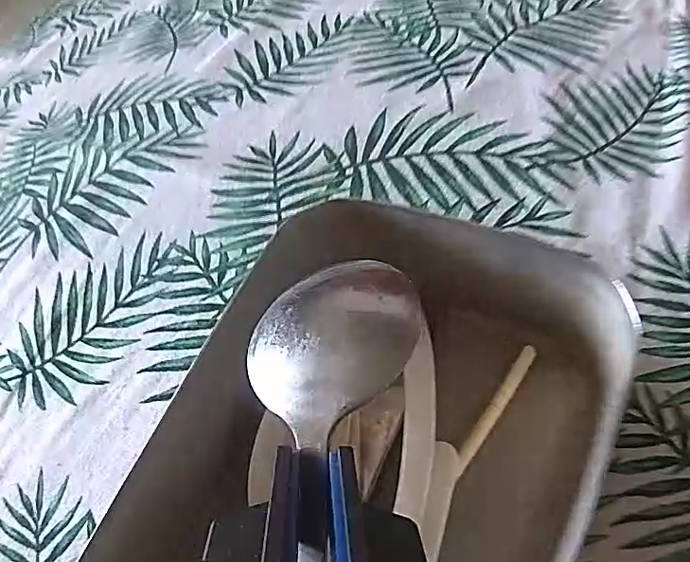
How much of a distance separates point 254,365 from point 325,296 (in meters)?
0.026

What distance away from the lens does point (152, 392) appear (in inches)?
9.15

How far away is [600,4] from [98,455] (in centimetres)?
40.5

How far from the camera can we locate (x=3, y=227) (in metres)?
0.321

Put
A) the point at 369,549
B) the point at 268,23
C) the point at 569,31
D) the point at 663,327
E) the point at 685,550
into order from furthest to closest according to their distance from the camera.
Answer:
1. the point at 268,23
2. the point at 569,31
3. the point at 663,327
4. the point at 685,550
5. the point at 369,549

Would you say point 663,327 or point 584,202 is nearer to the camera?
point 663,327

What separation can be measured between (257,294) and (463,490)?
3.78 inches

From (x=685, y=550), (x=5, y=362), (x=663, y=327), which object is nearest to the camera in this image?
(x=685, y=550)

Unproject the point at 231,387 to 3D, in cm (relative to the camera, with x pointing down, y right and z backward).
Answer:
(3.5, -3.7, -18.8)

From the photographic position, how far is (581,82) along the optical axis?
0.975 ft

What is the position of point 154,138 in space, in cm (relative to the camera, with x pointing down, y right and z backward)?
(-8.7, -11.4, -33.3)

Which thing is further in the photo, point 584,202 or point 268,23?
point 268,23

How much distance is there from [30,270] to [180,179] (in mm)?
99

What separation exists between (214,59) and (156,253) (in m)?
0.169

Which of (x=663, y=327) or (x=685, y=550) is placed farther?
(x=663, y=327)

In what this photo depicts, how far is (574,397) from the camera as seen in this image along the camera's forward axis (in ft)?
0.643

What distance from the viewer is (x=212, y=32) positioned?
0.401 m

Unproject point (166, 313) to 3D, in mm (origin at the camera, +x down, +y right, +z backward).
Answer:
(14, -81, -256)

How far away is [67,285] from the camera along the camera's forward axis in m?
0.278

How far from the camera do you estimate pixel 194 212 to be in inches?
11.37

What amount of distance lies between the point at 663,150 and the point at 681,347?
0.113m

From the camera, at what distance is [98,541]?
0.472 feet

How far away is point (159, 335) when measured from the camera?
249 mm
